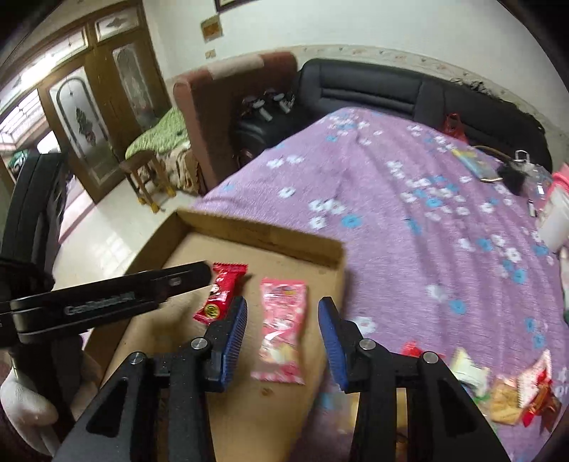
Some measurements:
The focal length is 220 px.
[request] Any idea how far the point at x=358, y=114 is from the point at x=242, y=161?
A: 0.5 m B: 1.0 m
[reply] B
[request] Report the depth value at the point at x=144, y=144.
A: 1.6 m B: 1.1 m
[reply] A
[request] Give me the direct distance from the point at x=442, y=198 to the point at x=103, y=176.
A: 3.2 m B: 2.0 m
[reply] A
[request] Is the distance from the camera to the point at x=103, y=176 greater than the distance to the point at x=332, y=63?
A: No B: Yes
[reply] B
